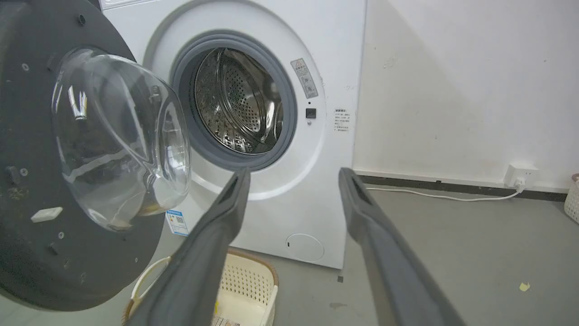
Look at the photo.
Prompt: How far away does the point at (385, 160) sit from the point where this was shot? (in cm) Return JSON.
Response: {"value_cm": 100.9}

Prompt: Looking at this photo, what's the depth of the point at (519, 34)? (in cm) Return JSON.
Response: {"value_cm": 67.9}

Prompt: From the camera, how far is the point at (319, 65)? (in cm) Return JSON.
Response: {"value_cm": 41.5}

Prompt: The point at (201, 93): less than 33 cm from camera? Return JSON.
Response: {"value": false}

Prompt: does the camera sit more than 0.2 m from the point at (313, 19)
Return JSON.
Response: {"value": true}

